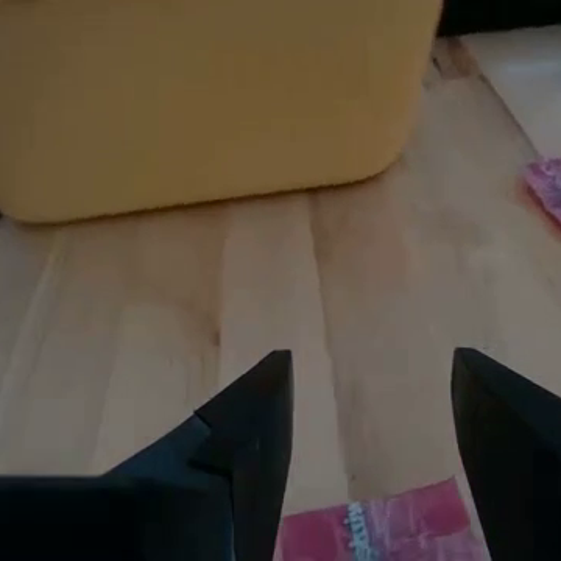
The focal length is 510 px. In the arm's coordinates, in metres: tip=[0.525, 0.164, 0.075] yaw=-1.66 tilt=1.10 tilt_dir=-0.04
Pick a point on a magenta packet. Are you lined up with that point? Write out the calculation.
Magenta packet: at (385, 522)
Going straight down, the gripper lands at: (367, 501)
Gap right in the image ≈ 0.006 m
Gap up in the image ≈ -0.008 m
Image right, in the arm's axes = (cos(yaw), sin(yaw)) = (cos(-1.66), sin(-1.66)) = (-0.089, -0.996)
Image up, in the arm's axes = (-sin(yaw), cos(yaw)) = (0.996, -0.089)
Move = gap right * image right + gap up * image up = 0.006 * (-0.089, -0.996) + (-0.008) * (0.996, -0.089) = (-0.009, -0.005) m
Target = tip + move = (0.525, 0.164) + (-0.009, -0.005) = (0.516, 0.159) m
Length of the move = sqrt((-0.009)^2 + (-0.005)^2) = 0.010 m
Lined up (within 0.02 m)? 0.010 < 0.02, so yes
